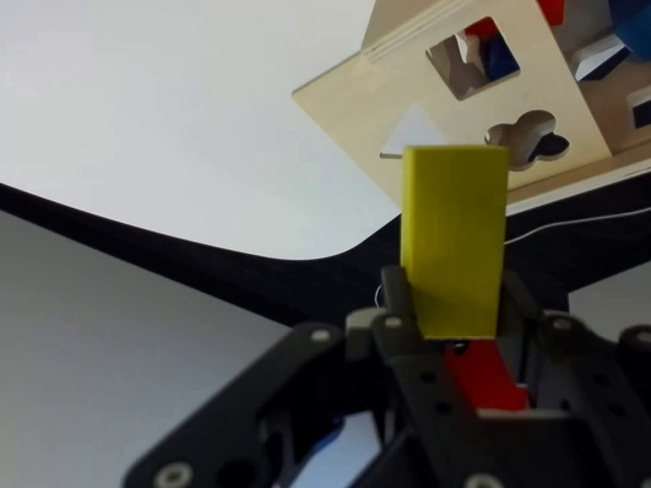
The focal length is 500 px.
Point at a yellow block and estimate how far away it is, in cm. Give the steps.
Pixel: (456, 175)
Opposite edges: (451, 338), (456, 146)
Span in the image = sqrt((456 - 451)^2 + (338 - 146)^2) = 192 px
True span: about 6.1 cm
Distance from the camera = focal length * true span / span in the image = 500 * 6.1 / 192 = 15.9 cm
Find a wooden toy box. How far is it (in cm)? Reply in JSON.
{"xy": [387, 82], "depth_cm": 26.2}
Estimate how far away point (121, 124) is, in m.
0.511
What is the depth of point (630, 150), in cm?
26.8
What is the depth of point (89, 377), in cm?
187.2
